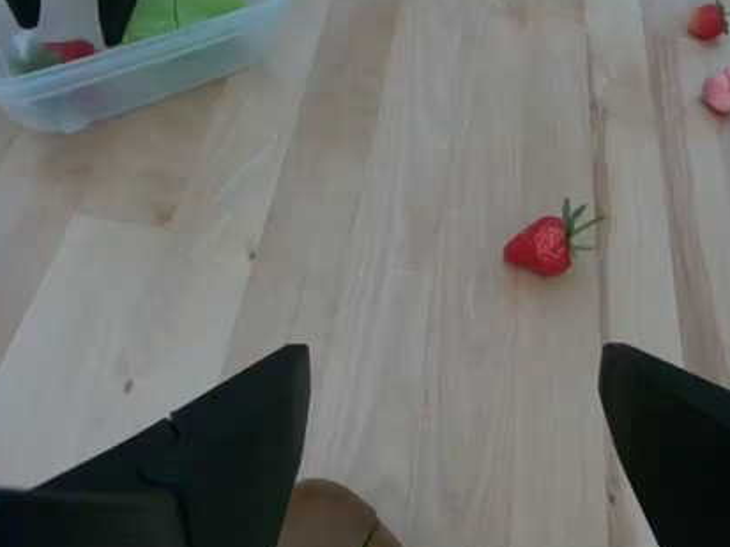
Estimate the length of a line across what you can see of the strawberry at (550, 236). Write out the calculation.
True size ≈ 2.8 cm
Edges: (537, 220), (571, 260)
Size in pixels = √((571 - 537)² + (260 - 220)²) = 52 px
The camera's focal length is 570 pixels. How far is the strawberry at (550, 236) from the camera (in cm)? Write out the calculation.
Depth = focal length · true size / size in pixels = 570 · 2.8 / 52 = 30.7 cm
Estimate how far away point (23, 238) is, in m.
0.279
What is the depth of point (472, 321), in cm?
29.8
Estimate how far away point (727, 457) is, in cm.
7.1
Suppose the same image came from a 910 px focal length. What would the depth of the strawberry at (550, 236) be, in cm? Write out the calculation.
Depth = focal length · true size / size in pixels = 910 · 2.8 / 52 = 49.0 cm
